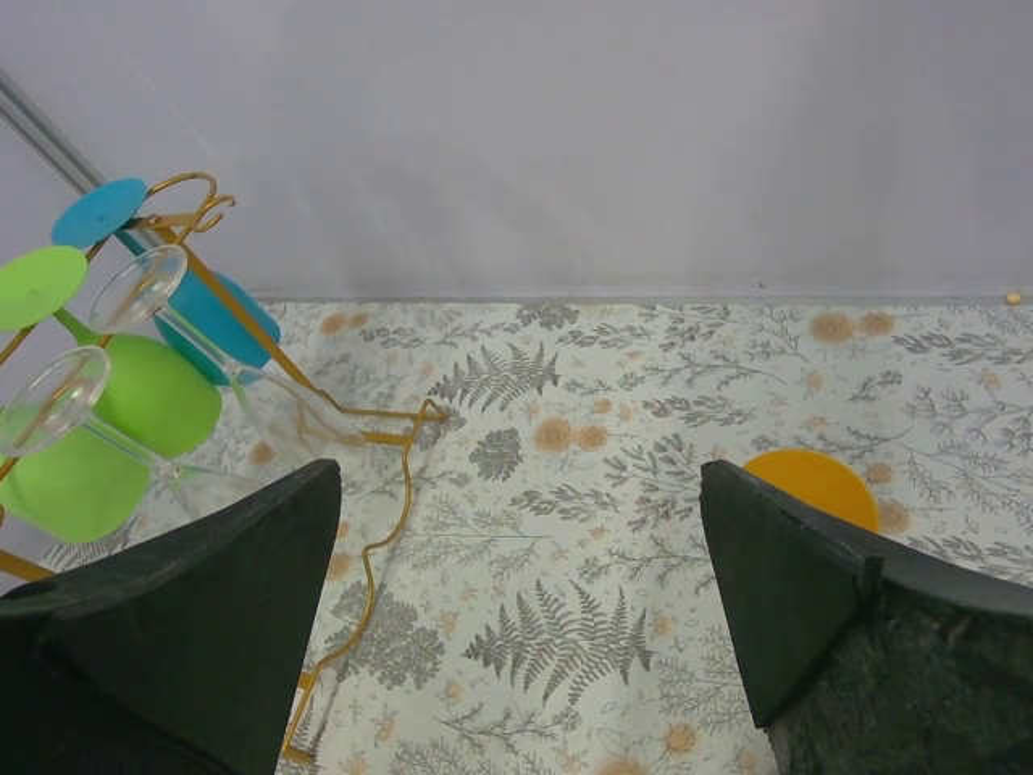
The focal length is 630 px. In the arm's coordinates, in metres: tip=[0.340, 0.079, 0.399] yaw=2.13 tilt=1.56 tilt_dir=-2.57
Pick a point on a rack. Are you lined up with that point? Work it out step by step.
Rack: at (196, 222)
Where the gripper would land if lowered straight down: (693, 758)
Error right in the picture ≈ -0.254 m
Error up in the picture ≈ 0.280 m
Picture right, in the arm's axes = (cos(yaw), sin(yaw)) = (cos(2.13), sin(2.13)) = (-0.531, 0.848)
Picture up, in the arm's axes = (-sin(yaw), cos(yaw)) = (-0.848, -0.531)
Move = error right · picture right + error up · picture up = -0.254 · (-0.531, 0.848) + 0.280 · (-0.848, -0.531) = (-0.103, -0.364) m
New position = tip + move = (0.340, 0.079) + (-0.103, -0.364) = (0.237, -0.285) m
Length of the move = √((-0.103)² + (-0.364)²) = 0.378 m
Lined up (within 0.02 m)? 0.378 ≥ 0.02, so no
